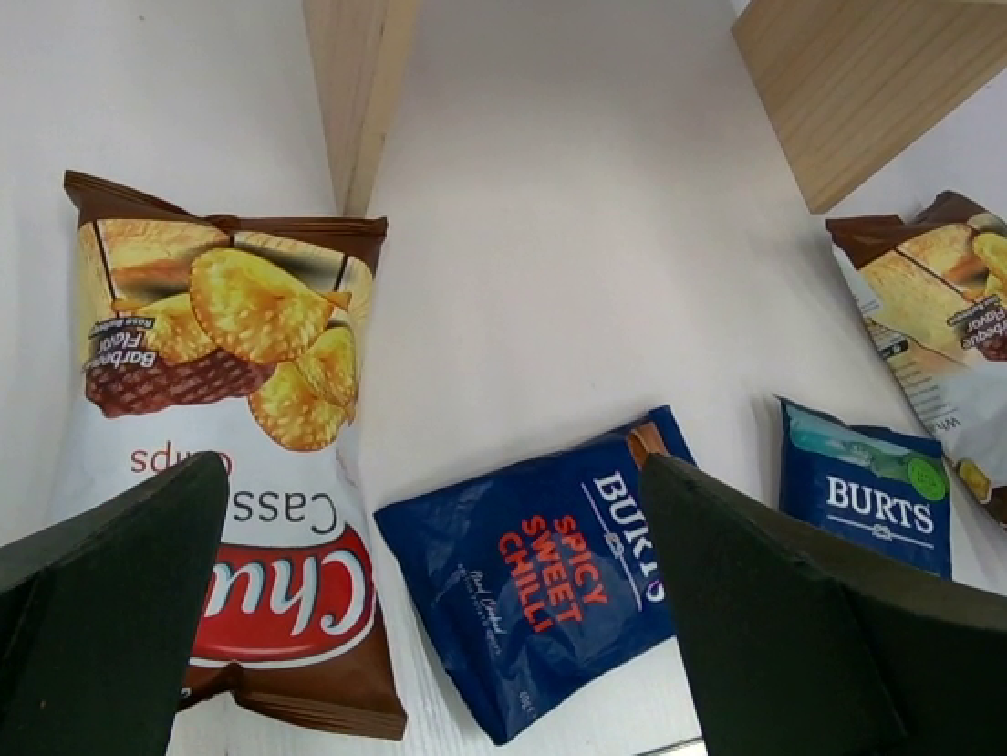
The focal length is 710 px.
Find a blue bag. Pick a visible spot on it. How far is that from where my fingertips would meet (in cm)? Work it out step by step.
Where the fingertips would meet: at (438, 475), depth ≈ 14.9 cm
Blue bag: at (528, 563), depth ≈ 38.0 cm
Forward = object depth − fingertip depth = 38.0 − 14.9 = 23.1 cm
Right of the fingertips ≈ 4.5 cm
Down from the fingertips ≈ 7.7 cm
Straight-line distance = √(forward² + right² + down²) = √(23.1² + 4.5² + 7.7²) = 24.8 cm
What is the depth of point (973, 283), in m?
0.476
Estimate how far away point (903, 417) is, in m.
0.518
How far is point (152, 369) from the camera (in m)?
0.319
